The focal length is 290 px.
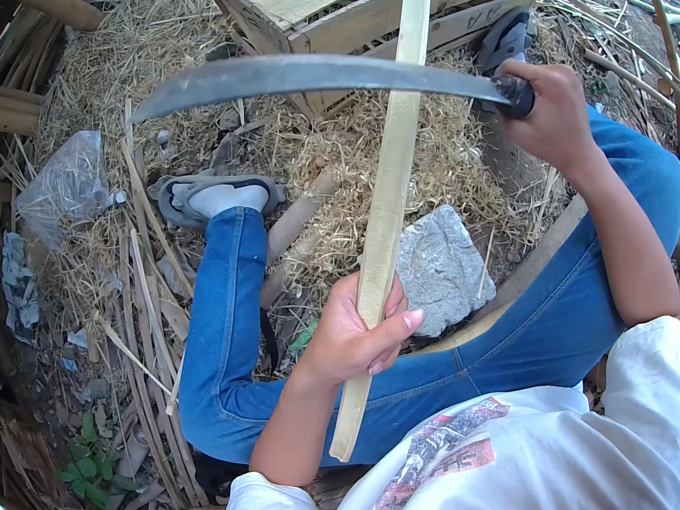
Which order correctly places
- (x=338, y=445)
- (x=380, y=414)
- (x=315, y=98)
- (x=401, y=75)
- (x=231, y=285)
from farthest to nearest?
(x=231, y=285) > (x=315, y=98) > (x=380, y=414) > (x=338, y=445) > (x=401, y=75)

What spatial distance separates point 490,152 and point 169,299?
0.788 meters

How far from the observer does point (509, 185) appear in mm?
562

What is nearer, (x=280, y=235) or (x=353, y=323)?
(x=353, y=323)

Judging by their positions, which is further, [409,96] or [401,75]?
[409,96]

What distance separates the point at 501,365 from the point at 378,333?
23.3 cm

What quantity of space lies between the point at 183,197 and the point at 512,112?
1.881 feet

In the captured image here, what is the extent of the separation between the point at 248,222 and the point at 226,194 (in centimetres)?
8.6

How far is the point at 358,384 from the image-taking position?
0.842ft

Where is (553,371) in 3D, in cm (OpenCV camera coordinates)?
(29.2, 15.7, 29.8)

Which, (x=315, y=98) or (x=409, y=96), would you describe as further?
(x=315, y=98)

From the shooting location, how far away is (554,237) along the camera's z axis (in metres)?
0.534

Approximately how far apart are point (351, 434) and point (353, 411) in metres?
0.032

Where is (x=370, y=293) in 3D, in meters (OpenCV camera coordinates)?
(0.025, 0.032, 0.243)

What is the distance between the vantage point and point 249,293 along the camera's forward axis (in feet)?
1.565

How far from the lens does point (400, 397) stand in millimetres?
363

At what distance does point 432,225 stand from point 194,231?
0.543 metres

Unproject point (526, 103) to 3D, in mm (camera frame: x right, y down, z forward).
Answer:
(150, -122, 177)

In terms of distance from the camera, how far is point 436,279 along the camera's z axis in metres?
0.491

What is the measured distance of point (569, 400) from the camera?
269 mm

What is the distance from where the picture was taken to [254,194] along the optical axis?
0.545 meters

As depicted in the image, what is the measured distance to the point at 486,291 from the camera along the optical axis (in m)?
0.486

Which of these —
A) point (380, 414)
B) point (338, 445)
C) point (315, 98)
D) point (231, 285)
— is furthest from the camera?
point (231, 285)
